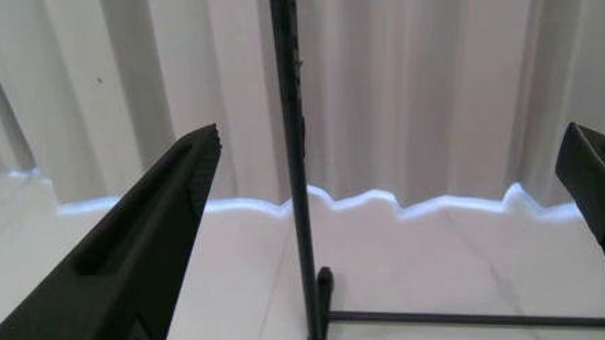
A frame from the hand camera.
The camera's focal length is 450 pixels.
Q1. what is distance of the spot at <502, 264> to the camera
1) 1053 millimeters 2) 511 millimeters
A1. 1)

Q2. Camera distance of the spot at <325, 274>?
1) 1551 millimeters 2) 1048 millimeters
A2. 2)

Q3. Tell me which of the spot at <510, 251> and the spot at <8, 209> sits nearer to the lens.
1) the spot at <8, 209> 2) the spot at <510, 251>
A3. 2)

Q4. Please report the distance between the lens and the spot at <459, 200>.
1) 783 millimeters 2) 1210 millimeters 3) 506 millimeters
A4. 2)

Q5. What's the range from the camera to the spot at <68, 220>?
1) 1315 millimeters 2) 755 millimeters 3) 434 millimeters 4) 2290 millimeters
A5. 1)

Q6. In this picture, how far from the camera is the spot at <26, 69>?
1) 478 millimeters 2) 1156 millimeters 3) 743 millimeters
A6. 2)

